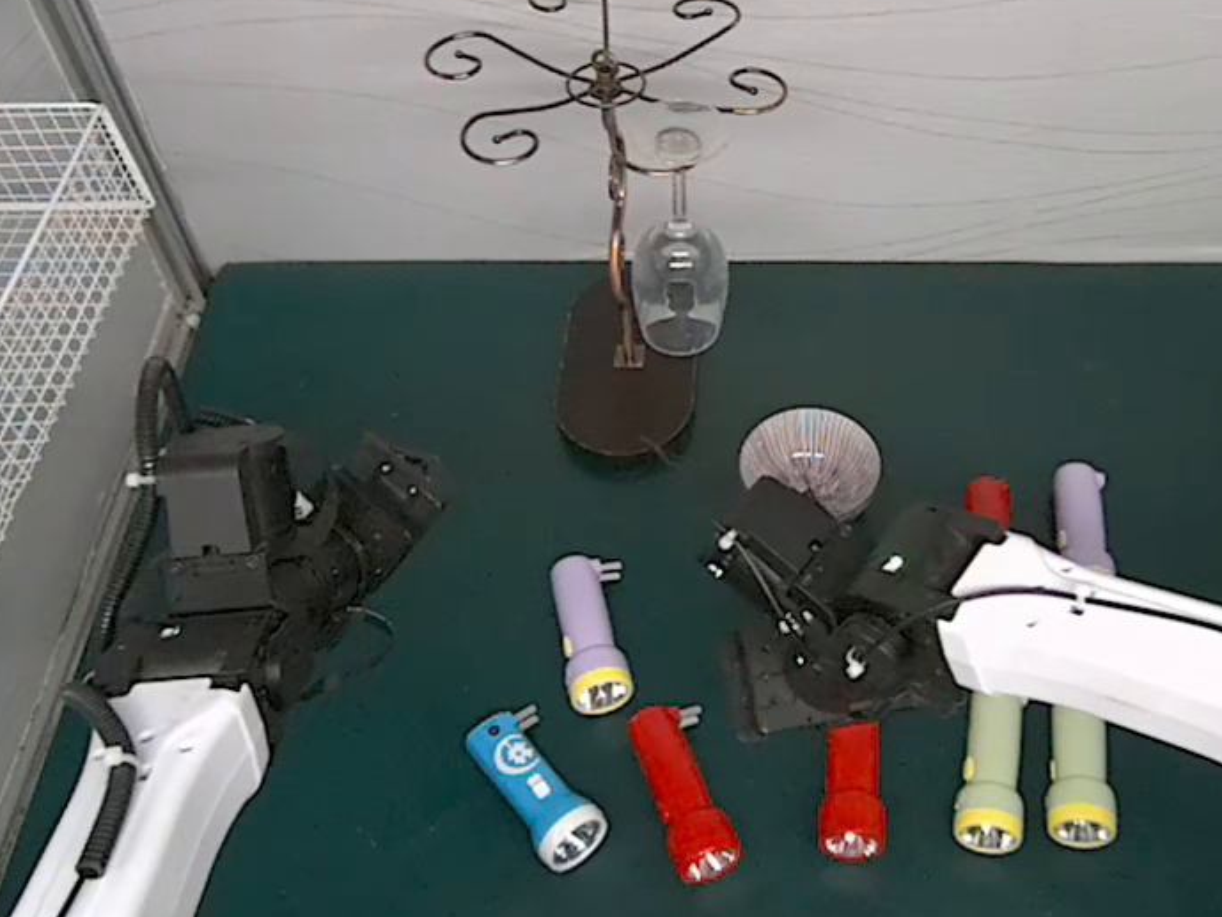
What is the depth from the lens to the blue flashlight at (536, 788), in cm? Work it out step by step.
Physical size ≈ 12.2 cm
Edges: (490, 713), (583, 864)
Size in the image = √((583 - 490)² + (864 - 713)²) = 177 px
Focal length ≈ 1300 px
Depth = focal length · physical size / size in the image = 1300 · 12.2 / 177 = 89.6 cm
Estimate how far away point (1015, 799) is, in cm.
88.3
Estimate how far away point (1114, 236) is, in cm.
123.3
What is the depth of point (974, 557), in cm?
60.8
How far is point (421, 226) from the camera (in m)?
1.224
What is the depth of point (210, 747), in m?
0.545
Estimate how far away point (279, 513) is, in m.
0.666
